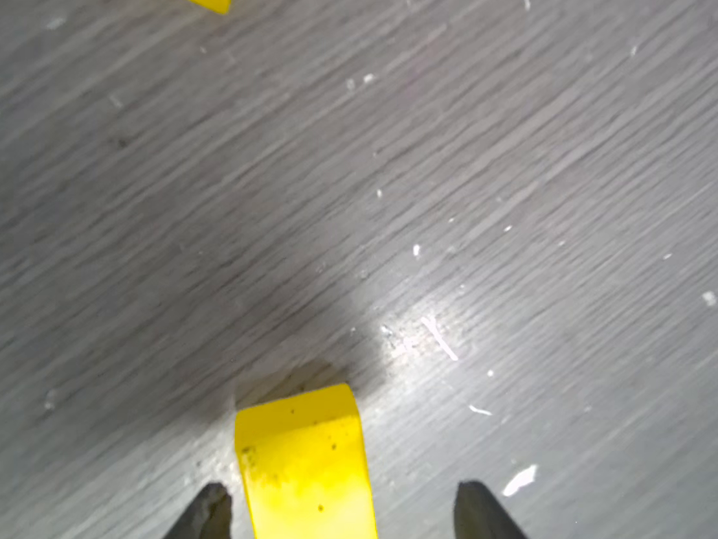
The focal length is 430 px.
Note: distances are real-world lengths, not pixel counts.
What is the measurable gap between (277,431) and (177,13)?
0.087 meters

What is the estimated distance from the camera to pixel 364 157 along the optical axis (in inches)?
4.09

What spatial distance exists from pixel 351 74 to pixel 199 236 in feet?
0.161

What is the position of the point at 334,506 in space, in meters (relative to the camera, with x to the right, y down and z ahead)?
(-0.006, 0.053, 0.105)

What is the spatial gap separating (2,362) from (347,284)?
0.079m

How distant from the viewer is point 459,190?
11.3 cm

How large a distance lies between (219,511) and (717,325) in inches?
6.29

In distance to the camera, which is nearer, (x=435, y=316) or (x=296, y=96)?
(x=296, y=96)

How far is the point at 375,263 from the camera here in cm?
11.1

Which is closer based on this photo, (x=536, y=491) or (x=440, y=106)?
(x=440, y=106)

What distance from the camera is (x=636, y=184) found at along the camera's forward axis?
12.7 cm

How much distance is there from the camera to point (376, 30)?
0.098 meters

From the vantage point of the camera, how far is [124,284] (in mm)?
95

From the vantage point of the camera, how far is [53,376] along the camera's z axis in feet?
0.311

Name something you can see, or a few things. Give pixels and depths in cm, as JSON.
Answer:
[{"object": "small yellow block", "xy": [312, 517], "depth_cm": 10.4}]

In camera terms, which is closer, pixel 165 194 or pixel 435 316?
pixel 165 194

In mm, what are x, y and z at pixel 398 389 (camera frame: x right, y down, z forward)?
(11, 31, 121)

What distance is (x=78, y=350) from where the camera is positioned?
95 millimetres
